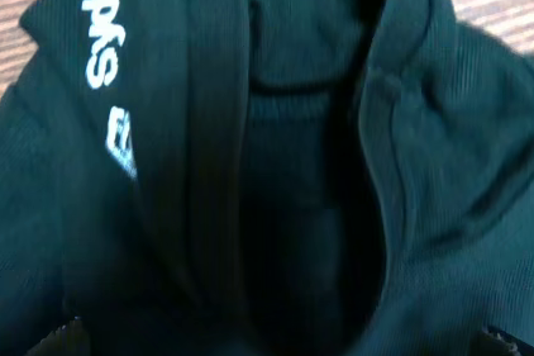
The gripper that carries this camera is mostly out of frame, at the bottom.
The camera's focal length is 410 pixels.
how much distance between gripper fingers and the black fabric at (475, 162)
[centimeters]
6.9 cm.
